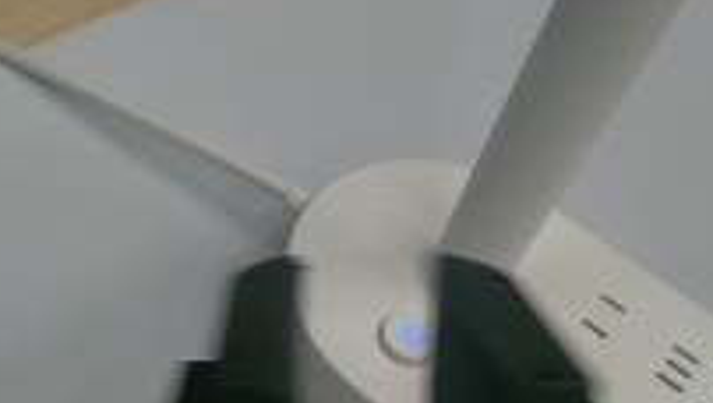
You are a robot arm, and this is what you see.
estimated depth of the blue light at (407, 337): 20 cm
lens-to-point (97, 104) distance: 28 cm
distance camera to point (51, 160): 26 cm
point (630, 22) z-depth: 15 cm
point (693, 249) to the blue light at (407, 337) straight line: 15 cm
point (601, 344) z distance from camera: 22 cm
